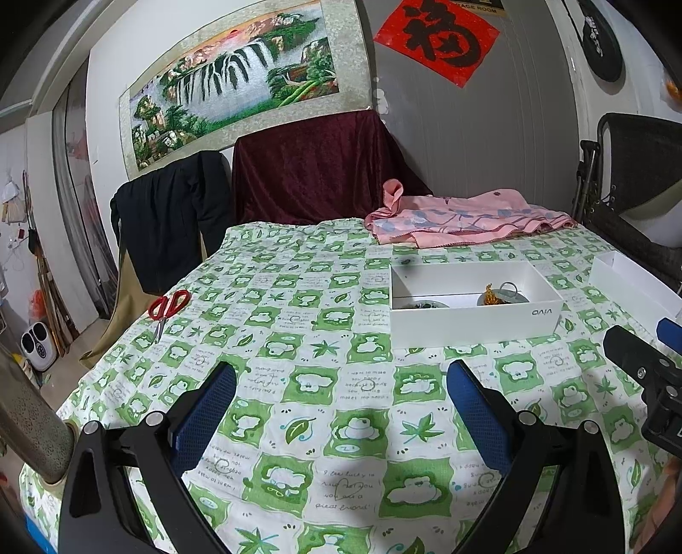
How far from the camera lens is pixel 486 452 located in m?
0.06

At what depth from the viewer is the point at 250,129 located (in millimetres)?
740

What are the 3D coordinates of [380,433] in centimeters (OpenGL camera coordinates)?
(2.8, -10.4, -17.0)

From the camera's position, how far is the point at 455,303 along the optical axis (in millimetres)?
293

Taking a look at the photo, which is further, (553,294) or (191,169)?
(191,169)

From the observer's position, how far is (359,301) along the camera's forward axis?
12.89 inches

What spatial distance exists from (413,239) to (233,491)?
1.489ft

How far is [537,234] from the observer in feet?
1.46

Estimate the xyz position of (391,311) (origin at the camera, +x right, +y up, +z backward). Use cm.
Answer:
(4.3, -1.9, -22.8)

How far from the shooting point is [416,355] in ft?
0.78

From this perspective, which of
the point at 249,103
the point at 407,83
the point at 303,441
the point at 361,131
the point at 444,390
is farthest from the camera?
the point at 249,103

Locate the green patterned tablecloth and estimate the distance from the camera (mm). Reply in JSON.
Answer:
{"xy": [324, 426], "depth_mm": 181}

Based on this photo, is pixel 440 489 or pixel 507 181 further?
pixel 507 181

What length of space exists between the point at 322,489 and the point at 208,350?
21.0 centimetres

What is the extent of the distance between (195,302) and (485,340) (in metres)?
0.42

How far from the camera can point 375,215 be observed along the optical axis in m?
0.58

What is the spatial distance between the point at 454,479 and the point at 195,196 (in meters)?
0.97

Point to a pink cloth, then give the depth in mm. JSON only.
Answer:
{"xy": [460, 220], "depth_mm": 506}

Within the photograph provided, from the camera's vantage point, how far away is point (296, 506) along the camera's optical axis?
4.84 inches
